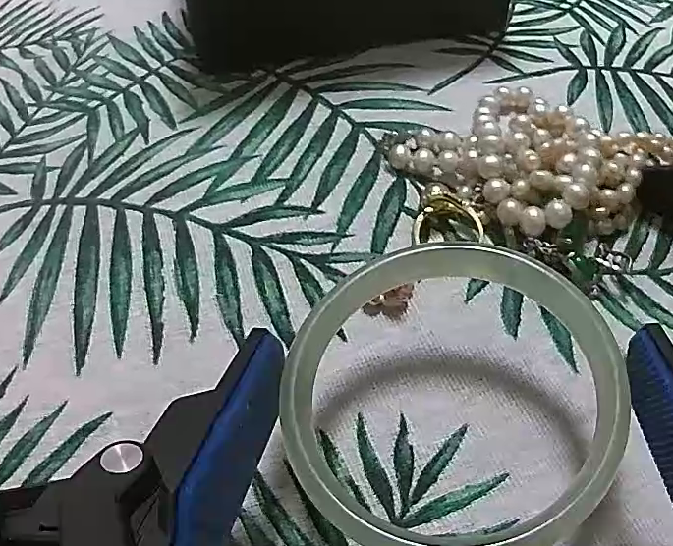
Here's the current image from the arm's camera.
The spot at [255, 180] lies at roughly 19.0 cm from the camera.
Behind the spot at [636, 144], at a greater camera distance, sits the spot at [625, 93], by 3.5 cm.
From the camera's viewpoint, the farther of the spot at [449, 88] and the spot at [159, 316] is the spot at [449, 88].
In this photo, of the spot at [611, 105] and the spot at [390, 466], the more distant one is the spot at [611, 105].
